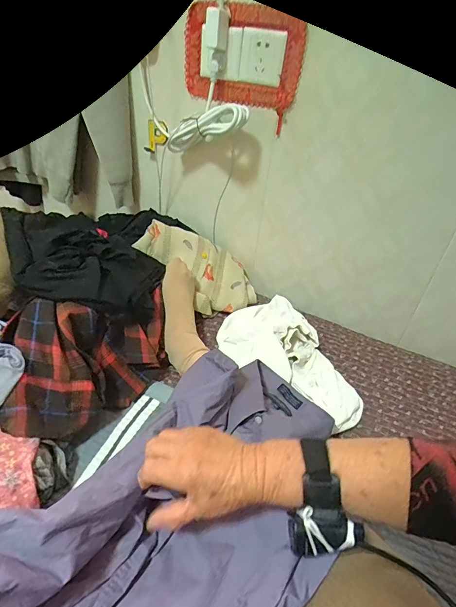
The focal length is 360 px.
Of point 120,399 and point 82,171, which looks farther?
point 82,171

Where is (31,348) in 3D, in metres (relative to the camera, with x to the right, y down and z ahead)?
(-0.296, 0.068, 0.547)

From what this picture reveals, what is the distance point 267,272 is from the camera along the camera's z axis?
92.7 cm

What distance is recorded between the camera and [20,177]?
1049 millimetres

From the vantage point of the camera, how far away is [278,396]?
2.018ft

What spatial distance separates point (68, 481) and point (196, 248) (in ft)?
1.696

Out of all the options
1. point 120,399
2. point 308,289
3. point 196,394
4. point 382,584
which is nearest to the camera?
point 382,584

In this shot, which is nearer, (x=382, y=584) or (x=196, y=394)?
(x=382, y=584)

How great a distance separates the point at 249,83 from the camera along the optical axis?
73.3 centimetres

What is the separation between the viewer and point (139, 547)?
16.35 inches

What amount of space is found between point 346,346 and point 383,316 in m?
0.150

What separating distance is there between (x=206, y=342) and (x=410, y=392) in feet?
1.354

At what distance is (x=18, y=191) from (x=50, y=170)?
276 millimetres

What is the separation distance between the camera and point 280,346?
0.689 metres

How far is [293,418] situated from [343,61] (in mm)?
688

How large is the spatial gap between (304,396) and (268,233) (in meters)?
0.415

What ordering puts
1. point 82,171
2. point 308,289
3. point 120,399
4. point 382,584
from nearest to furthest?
1. point 382,584
2. point 120,399
3. point 308,289
4. point 82,171

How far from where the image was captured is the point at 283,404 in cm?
59.8

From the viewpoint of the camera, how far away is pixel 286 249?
0.877 m

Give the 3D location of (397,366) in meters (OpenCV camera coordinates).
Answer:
(0.343, 0.127, 0.733)

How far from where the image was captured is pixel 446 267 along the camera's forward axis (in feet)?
2.207

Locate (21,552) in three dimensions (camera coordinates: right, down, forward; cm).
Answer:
(-18.5, 22.4, 32.6)

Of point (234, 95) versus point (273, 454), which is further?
point (234, 95)
